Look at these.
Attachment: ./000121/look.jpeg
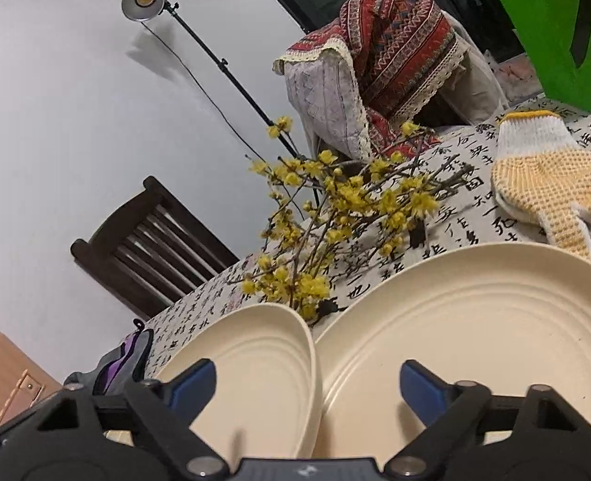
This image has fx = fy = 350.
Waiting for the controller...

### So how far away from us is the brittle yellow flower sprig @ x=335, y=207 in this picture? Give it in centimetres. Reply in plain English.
Seen from the camera, the brittle yellow flower sprig @ x=335, y=207 lies at a depth of 30 centimetres.

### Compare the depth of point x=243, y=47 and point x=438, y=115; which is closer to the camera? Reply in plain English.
From the camera's viewpoint, the closer of point x=243, y=47 and point x=438, y=115 is point x=438, y=115.

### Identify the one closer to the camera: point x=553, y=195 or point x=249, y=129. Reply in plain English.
In this photo, of point x=553, y=195 and point x=249, y=129, the one closer to the camera is point x=553, y=195.

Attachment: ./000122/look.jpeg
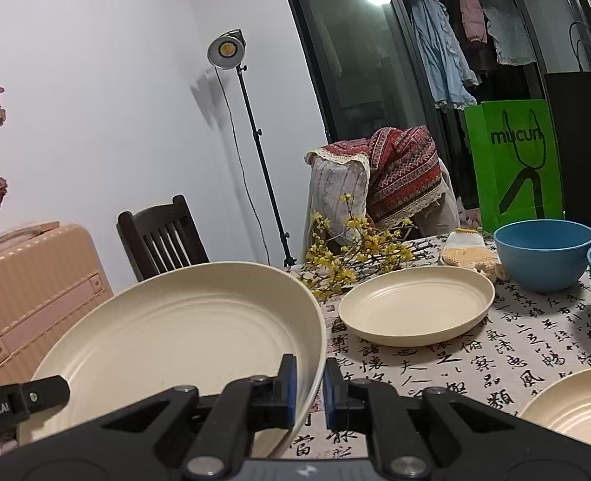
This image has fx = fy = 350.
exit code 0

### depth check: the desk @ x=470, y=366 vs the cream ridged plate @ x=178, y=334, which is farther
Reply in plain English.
Of the desk @ x=470, y=366 and the cream ridged plate @ x=178, y=334, the more distant from the viewpoint is the desk.

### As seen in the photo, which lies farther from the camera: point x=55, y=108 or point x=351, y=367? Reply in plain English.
As for point x=55, y=108 and point x=351, y=367, the farther away is point x=55, y=108.

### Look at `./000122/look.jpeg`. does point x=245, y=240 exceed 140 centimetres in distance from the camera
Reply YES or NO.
YES

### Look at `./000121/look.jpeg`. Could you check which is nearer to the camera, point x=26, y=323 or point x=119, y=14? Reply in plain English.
Out of point x=26, y=323 and point x=119, y=14, closest to the camera is point x=26, y=323.

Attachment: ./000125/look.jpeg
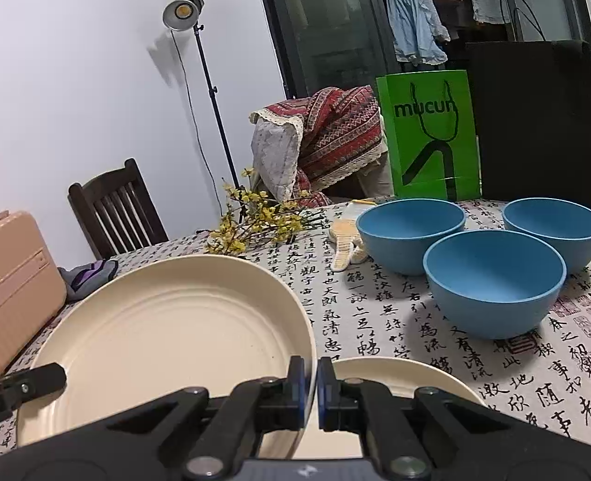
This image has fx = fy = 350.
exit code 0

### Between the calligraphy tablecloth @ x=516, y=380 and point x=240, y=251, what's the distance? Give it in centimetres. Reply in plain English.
The real-world distance between the calligraphy tablecloth @ x=516, y=380 and point x=240, y=251 is approximately 49 centimetres.

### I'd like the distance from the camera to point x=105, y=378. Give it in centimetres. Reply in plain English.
As far as I can tell, point x=105, y=378 is 18 centimetres from the camera.

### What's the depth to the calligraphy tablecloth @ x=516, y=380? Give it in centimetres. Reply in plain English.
From where the picture was taken, the calligraphy tablecloth @ x=516, y=380 is about 24 centimetres away.

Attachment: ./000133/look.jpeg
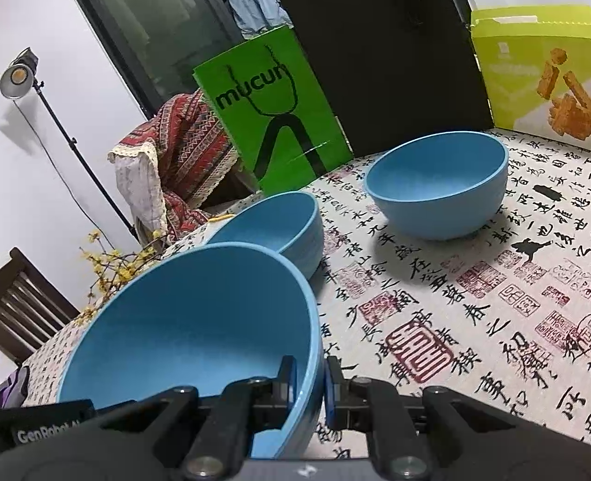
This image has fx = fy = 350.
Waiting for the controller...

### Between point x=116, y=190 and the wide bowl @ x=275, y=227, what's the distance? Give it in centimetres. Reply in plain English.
The distance of point x=116, y=190 from the wide bowl @ x=275, y=227 is about 156 centimetres.

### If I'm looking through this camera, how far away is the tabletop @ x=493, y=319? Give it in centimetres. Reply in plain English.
Relative to the camera, the tabletop @ x=493, y=319 sits at a depth of 23 centimetres.

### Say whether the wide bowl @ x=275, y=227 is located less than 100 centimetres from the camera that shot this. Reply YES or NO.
YES

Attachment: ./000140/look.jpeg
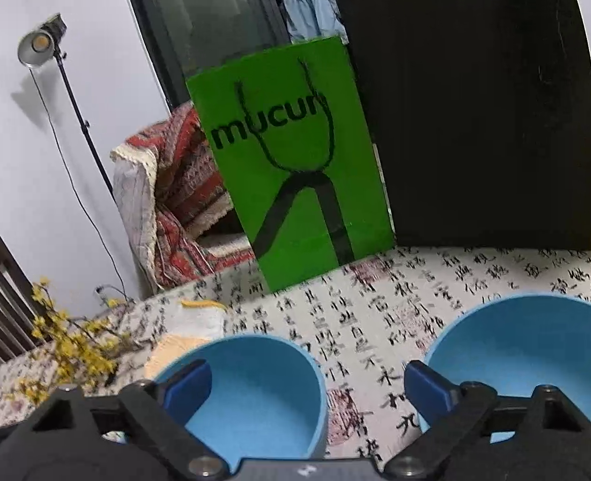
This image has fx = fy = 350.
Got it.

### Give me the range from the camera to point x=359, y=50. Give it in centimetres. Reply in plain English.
The depth of point x=359, y=50 is 33 centimetres.

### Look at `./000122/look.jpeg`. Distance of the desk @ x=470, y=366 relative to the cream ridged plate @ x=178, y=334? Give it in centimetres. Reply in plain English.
The distance of the cream ridged plate @ x=178, y=334 from the desk @ x=470, y=366 is about 26 centimetres.

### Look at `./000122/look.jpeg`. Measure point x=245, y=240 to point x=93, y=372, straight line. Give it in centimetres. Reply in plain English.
From point x=245, y=240 to point x=93, y=372 it is 185 centimetres.

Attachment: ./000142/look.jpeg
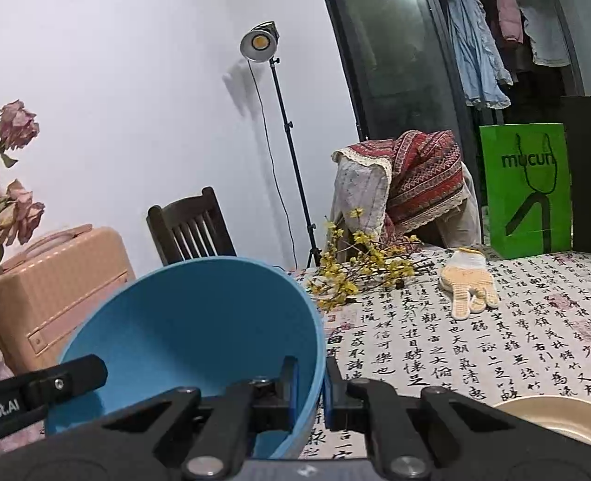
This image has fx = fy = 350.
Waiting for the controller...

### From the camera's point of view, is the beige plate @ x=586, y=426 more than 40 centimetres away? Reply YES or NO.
NO

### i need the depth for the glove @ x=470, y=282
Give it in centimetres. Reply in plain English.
The z-distance from the camera to the glove @ x=470, y=282 is 53 centimetres.

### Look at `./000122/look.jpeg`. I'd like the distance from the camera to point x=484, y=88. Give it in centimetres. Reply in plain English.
From where the picture was taken, point x=484, y=88 is about 282 centimetres away.

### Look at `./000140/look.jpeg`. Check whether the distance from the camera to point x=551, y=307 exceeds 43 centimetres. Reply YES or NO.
NO

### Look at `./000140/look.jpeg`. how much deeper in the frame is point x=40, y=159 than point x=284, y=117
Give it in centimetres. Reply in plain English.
Relative to point x=284, y=117, point x=40, y=159 is further back by 95 centimetres.

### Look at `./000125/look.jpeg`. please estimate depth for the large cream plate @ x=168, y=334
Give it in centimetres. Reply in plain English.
The camera depth at the large cream plate @ x=168, y=334 is 20 centimetres.

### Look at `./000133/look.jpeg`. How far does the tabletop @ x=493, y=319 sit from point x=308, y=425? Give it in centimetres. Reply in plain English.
From point x=308, y=425 to the tabletop @ x=493, y=319 it is 19 centimetres.

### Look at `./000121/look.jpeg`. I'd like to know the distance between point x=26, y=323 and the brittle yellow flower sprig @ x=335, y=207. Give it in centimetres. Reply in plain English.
Between point x=26, y=323 and the brittle yellow flower sprig @ x=335, y=207, the distance is 66 centimetres.

